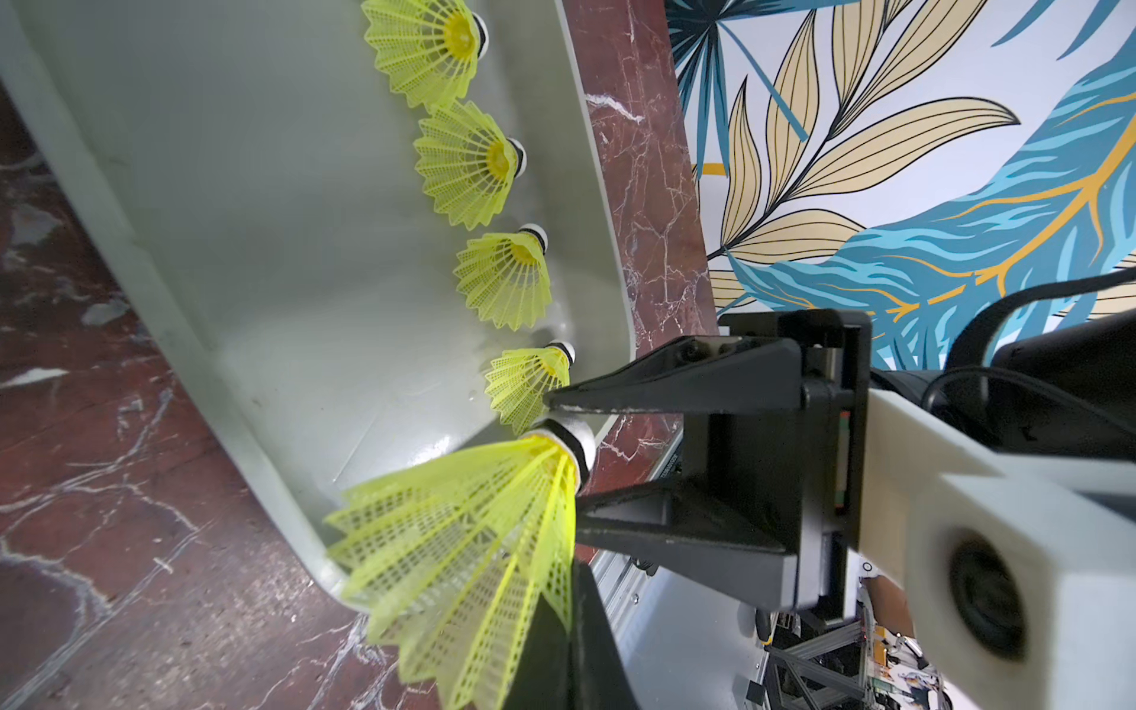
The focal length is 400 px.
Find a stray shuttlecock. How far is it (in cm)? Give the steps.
Position in the image: (503, 270)
Edges: (457, 290), (547, 272)
Size in pixels = √((547 − 457)² + (290 − 272)²) = 92 px
Actual size ≈ 6.3 cm
Depth = focal length × actual size / size in pixels = 400 × 6.3 / 92 = 27.4 cm
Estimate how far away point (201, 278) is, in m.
0.168
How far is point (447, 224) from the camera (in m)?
0.262
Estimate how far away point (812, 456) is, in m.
0.127
